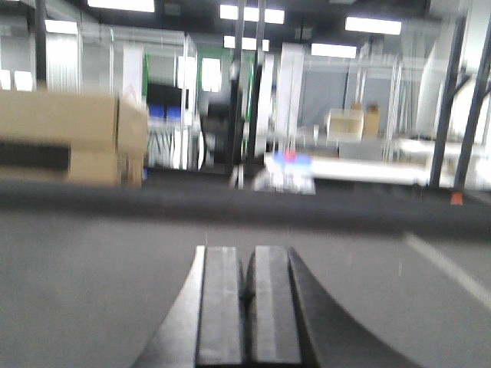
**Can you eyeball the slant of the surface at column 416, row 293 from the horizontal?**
0 degrees

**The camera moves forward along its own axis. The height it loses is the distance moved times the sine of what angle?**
12 degrees

